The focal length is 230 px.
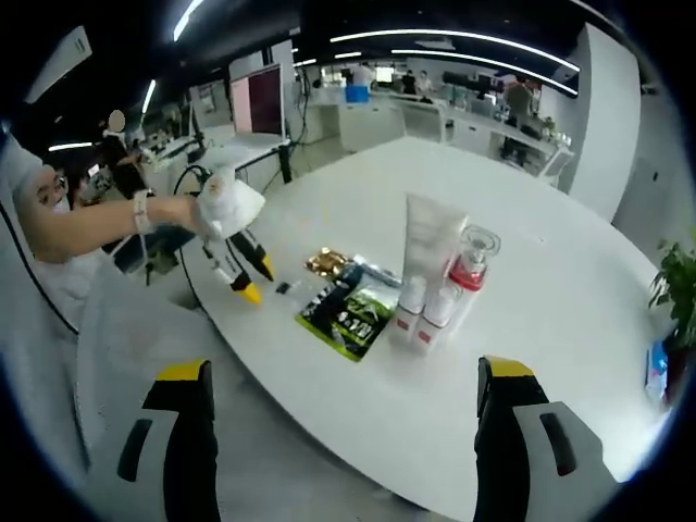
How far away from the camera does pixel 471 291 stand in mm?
199

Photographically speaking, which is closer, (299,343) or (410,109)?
(299,343)

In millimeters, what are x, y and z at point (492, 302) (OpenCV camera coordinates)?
(242, 66, 318)

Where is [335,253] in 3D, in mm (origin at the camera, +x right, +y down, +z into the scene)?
(-16, -16, 423)

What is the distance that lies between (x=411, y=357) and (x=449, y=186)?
54.1 centimetres

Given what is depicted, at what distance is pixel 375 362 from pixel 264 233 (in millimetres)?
360

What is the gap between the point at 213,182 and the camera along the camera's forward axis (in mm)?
209

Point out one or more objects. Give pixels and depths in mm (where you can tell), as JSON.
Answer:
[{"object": "tall white tube", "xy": [433, 234], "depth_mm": 204}, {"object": "table", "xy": [544, 294]}, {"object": "pump bottle", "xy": [470, 256], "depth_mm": 190}, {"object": "potted plant", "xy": [676, 256]}]

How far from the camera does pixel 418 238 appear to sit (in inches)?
8.49

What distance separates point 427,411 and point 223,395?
0.26 m

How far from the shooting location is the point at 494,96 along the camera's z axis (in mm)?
2679

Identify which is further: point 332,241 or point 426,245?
point 332,241

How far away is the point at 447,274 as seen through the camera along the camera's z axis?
20.9 cm

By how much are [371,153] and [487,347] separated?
2.633 ft

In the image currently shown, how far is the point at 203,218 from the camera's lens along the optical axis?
232mm

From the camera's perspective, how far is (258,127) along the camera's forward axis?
61.5 cm

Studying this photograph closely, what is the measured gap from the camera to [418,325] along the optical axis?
237mm
